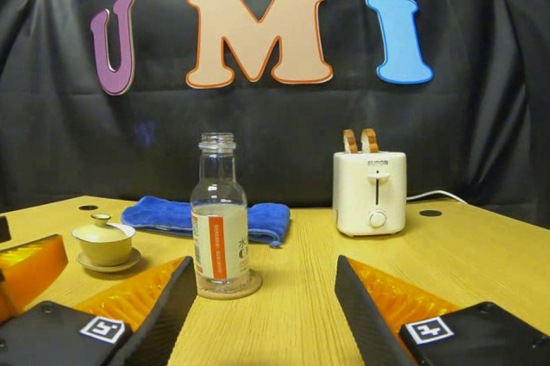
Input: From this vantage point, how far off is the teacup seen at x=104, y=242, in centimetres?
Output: 28.8
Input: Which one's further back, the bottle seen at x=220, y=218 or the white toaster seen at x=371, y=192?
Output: white toaster
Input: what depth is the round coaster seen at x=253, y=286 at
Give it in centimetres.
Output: 30.3
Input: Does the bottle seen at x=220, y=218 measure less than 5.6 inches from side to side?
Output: yes
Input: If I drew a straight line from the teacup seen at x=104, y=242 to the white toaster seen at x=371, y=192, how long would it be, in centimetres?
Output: 44.4
